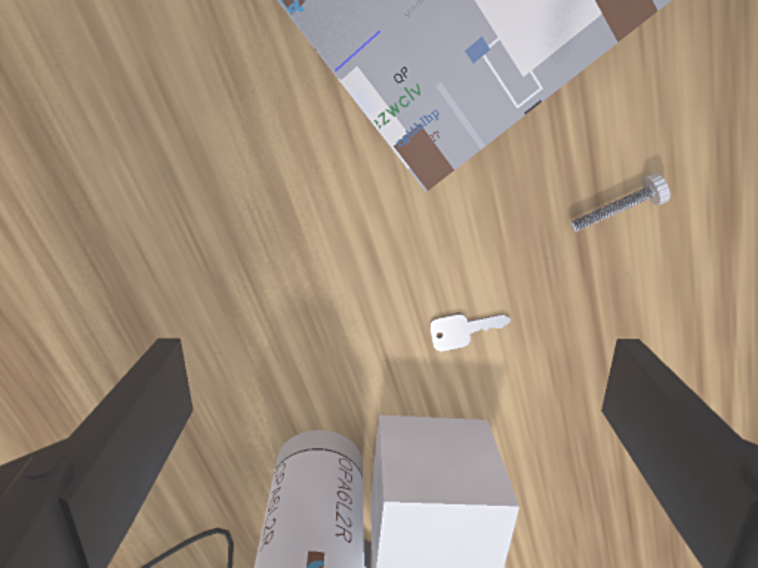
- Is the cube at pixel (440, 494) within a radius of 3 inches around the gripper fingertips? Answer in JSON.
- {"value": false}
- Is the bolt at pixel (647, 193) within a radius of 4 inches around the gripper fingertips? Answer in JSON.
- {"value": false}
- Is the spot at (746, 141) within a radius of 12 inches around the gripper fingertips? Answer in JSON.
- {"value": true}
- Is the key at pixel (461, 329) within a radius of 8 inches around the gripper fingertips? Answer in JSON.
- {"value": true}
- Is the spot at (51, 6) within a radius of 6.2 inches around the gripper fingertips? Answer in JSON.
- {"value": false}
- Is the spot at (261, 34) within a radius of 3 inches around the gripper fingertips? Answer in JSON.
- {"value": false}
